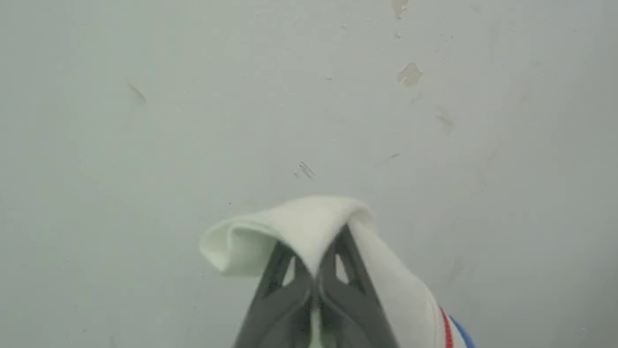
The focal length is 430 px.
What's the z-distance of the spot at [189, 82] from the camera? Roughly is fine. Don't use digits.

twenty-nine centimetres

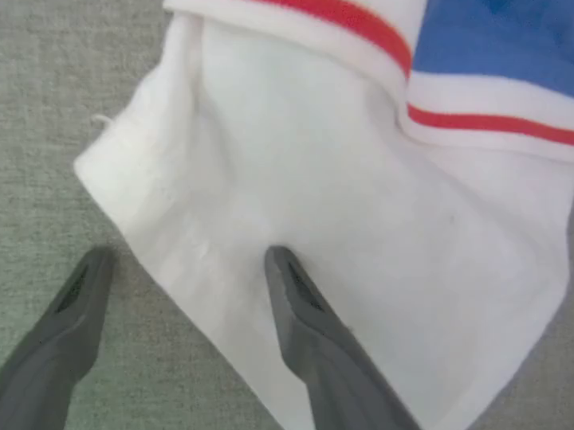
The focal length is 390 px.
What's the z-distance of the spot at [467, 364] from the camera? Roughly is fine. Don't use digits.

twelve centimetres

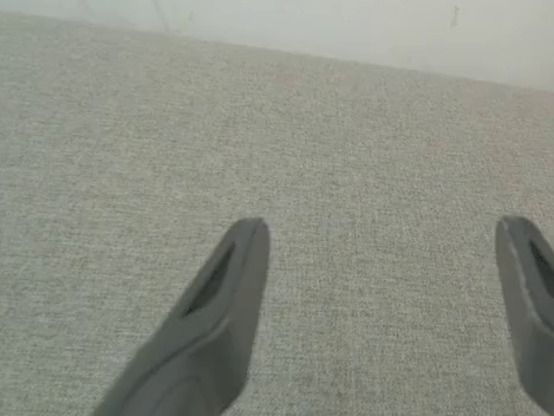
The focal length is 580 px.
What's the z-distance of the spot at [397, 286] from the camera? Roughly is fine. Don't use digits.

twenty-two centimetres

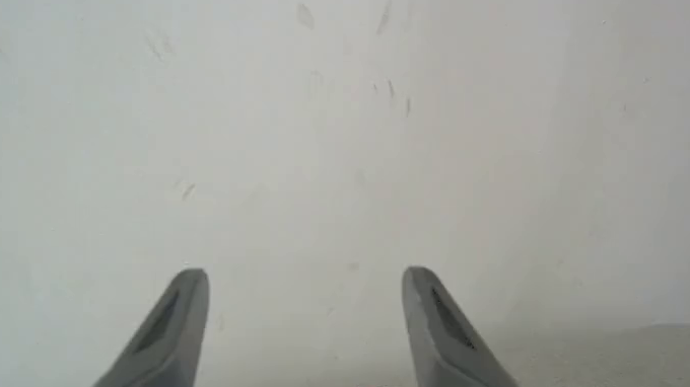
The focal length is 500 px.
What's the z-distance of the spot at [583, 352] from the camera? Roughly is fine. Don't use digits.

forty-seven centimetres

